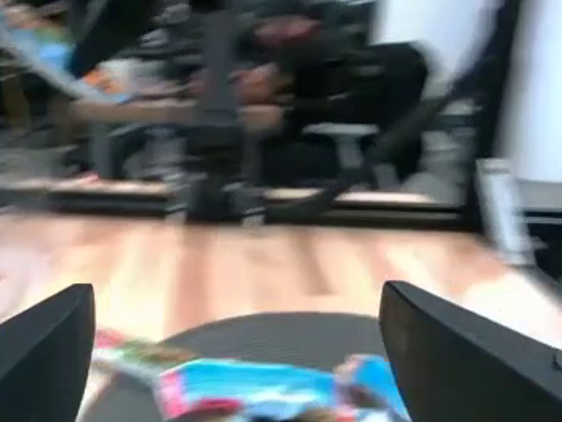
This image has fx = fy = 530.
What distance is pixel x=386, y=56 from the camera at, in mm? Approximately 1986 millimetres
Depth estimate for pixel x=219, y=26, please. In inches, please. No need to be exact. Approximately 26 inches
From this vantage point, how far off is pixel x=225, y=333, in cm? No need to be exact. Approximately 47 centimetres
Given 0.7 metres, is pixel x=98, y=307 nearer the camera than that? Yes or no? Yes
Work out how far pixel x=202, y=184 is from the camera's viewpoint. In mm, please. Approximately 733 millimetres
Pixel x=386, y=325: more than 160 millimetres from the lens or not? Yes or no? No
